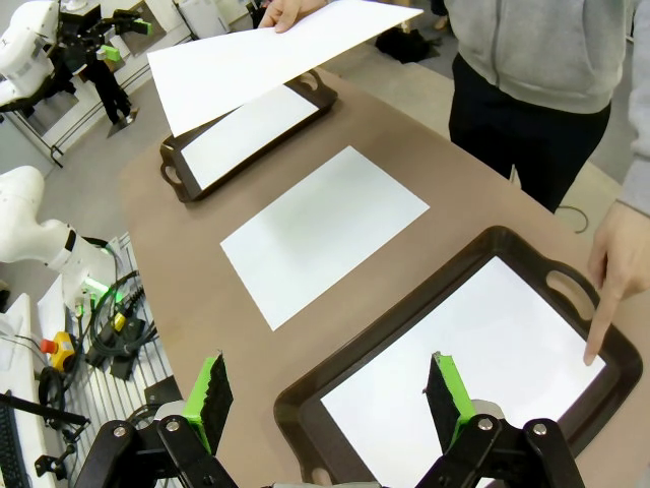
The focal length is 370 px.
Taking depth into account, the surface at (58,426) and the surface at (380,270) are 86.7 centimetres apart.
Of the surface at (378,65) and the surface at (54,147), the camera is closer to the surface at (378,65).
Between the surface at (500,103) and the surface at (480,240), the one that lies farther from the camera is the surface at (500,103).
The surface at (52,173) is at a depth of 347.7 centimetres.
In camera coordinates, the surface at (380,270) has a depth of 51.2 centimetres.
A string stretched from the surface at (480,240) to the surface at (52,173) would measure 473.1 centimetres.
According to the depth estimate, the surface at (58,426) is 67.0 centimetres from the camera.
